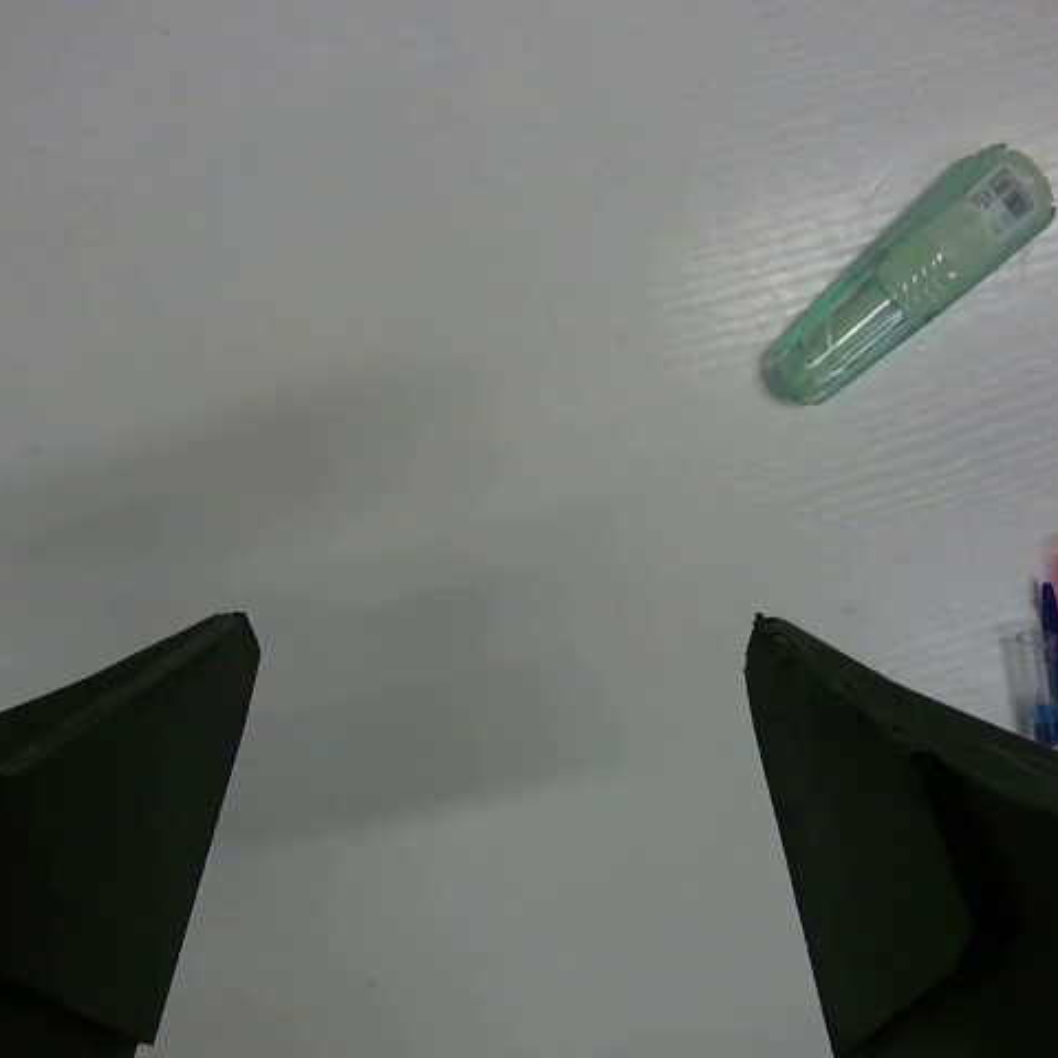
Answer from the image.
**Question:** Teleop here, how wide is the green marker at [990, 203] so I can set the jaws? (Unit: cm) Just the number.
**Answer:** 2.5

**Question:** In this picture, how far from the camera is the green marker at [990, 203]? (Unit: cm) Just the number.
**Answer:** 22.6

**Question:** distance camera the blue pen at [1054, 627]
(Unit: cm) Just the number.
**Answer:** 25.5

